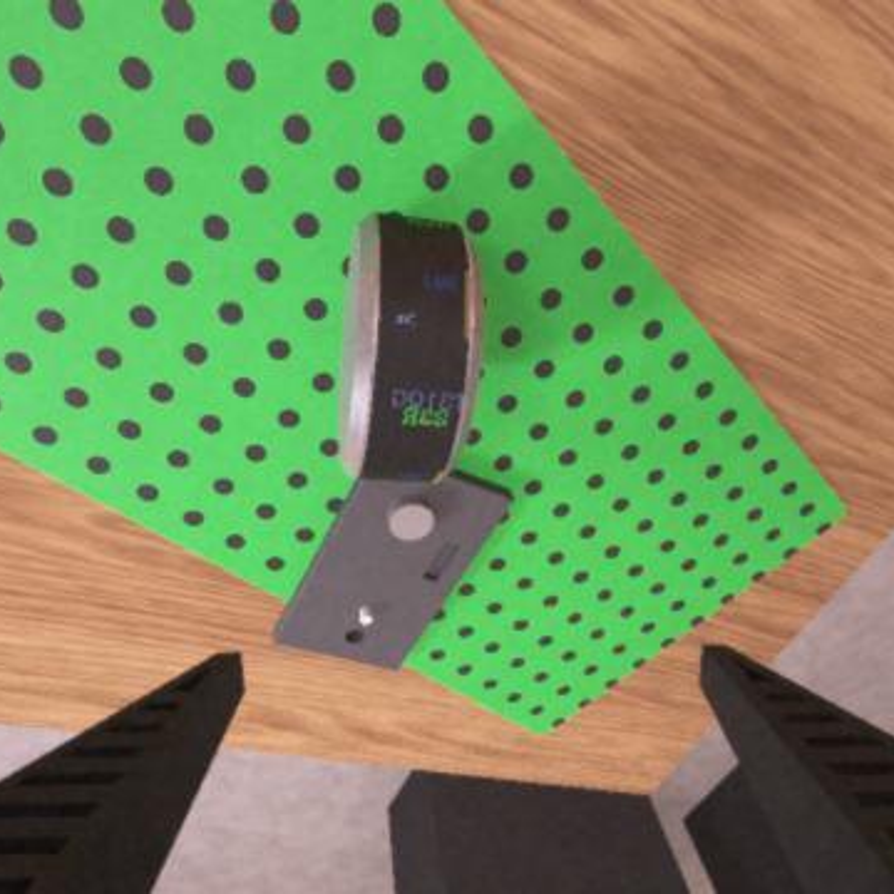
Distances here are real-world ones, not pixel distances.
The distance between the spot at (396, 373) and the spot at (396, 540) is 0.140 metres.
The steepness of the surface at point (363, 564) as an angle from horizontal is 0 degrees.
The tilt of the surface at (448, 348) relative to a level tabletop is 25 degrees.
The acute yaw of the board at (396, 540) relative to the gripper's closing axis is 59 degrees.
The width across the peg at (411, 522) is 0.020 metres.
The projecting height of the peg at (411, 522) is 0.008 metres.
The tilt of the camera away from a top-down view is 33 degrees.
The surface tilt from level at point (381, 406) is 3 degrees.
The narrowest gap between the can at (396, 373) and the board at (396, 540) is 0.025 metres.
